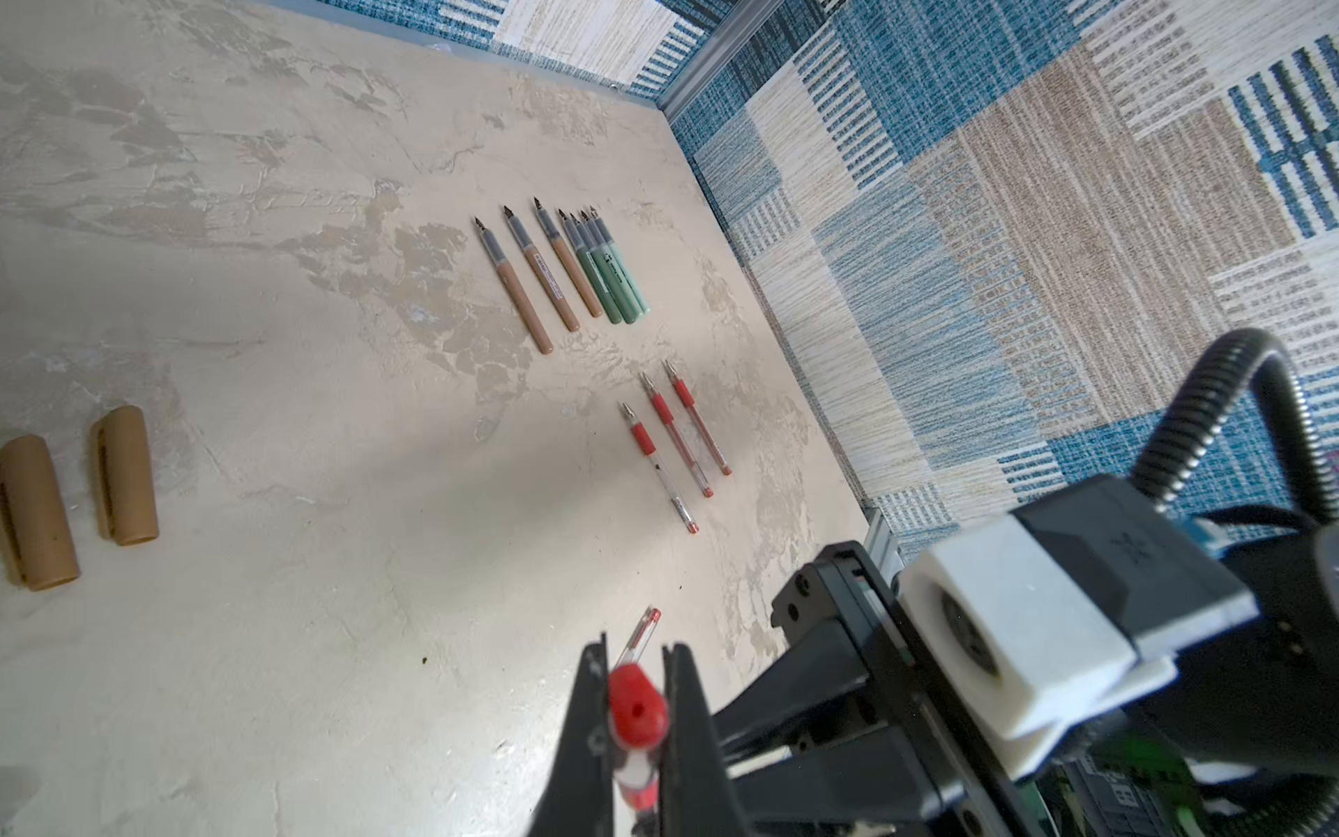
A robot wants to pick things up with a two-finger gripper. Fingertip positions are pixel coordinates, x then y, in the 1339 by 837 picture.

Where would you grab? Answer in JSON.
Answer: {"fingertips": [[59, 486], [185, 469]]}

